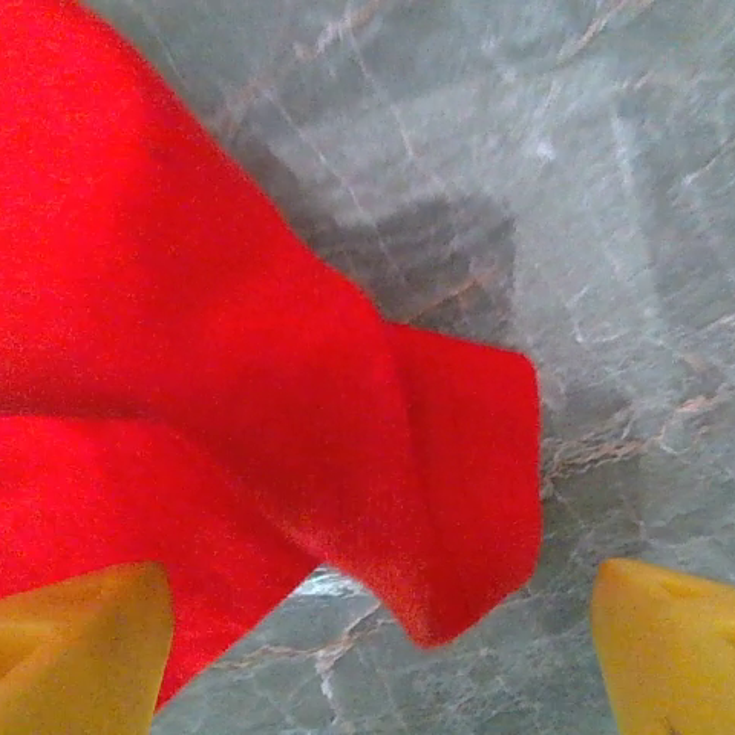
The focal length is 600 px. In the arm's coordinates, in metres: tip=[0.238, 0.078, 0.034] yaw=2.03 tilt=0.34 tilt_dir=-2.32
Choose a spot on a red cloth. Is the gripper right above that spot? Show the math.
Red cloth: at (152, 440)
Spot straight below the gripper: (393, 534)
Offset right in the image ≈ -0.044 m
Offset up in the image ≈ 0.019 m
Image right, in the arm's axes = (cos(yaw), sin(yaw)) = (cos(2.03), sin(2.03)) = (-0.443, 0.896)
Image up, in the arm's axes = (-sin(yaw), cos(yaw)) = (-0.896, -0.443)
Move = offset right * image right + offset up * image up = -0.044 * (-0.443, 0.896) + 0.019 * (-0.896, -0.443) = (0.002, -0.048) m
Target = tip + move = (0.238, 0.078) + (0.002, -0.048) = (0.240, 0.030) m
Distance to move = sqrt(0.002^2 + (-0.048)^2) = 0.048 m
Lined up (within 0.02 m)? 0.048 >= 0.02, so no
